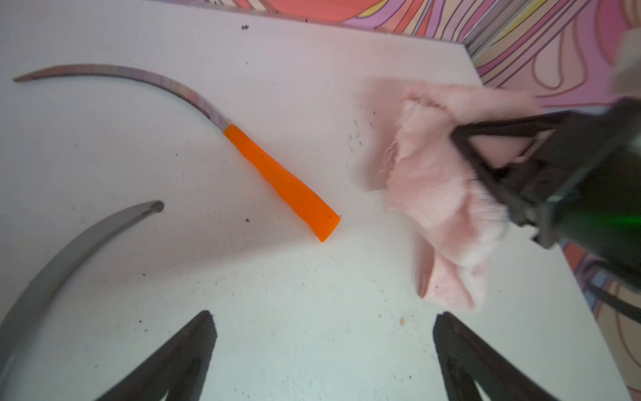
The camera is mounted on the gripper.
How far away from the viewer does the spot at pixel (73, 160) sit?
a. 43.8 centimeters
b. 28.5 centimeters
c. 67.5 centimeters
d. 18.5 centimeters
d. 18.5 centimeters
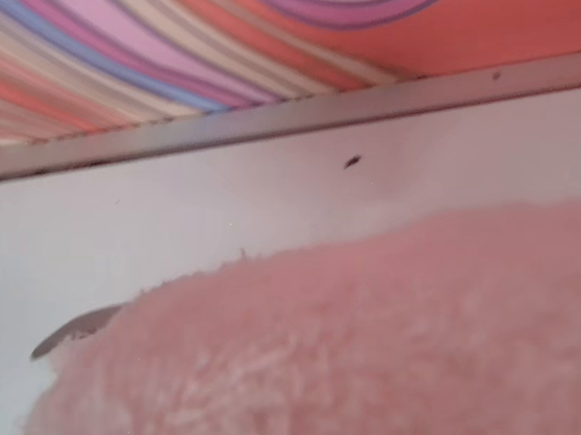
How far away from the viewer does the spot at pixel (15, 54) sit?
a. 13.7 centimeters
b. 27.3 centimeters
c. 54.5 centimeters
b. 27.3 centimeters
